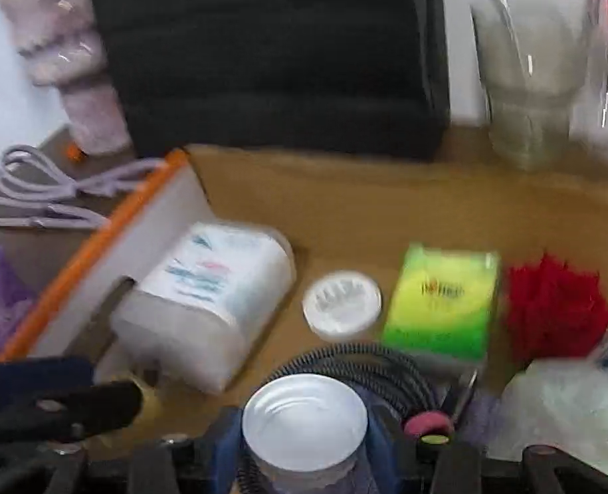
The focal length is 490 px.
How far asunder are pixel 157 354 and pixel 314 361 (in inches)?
3.02

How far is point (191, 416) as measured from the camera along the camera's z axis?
0.225m

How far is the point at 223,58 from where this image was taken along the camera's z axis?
0.333 meters

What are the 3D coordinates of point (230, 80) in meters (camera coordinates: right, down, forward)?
(-0.053, -0.122, 0.344)

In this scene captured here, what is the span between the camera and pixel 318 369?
217 millimetres

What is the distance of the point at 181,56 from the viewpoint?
1.126 feet

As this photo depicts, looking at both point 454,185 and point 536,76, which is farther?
point 536,76

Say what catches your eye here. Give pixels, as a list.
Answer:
- white lid (304, 421)

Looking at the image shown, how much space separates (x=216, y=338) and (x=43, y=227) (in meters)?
0.270

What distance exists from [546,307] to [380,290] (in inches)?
3.58

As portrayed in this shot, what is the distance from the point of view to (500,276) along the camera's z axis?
239 millimetres

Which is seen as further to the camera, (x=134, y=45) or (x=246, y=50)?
(x=134, y=45)

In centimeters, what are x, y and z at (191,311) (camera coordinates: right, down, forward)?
(-5.3, 2.9, 22.5)

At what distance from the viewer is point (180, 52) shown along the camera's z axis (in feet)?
1.118

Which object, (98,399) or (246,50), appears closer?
(98,399)

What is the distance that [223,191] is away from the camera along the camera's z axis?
292 millimetres

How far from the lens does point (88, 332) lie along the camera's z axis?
22.6 centimetres

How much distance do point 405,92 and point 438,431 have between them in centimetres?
20.9
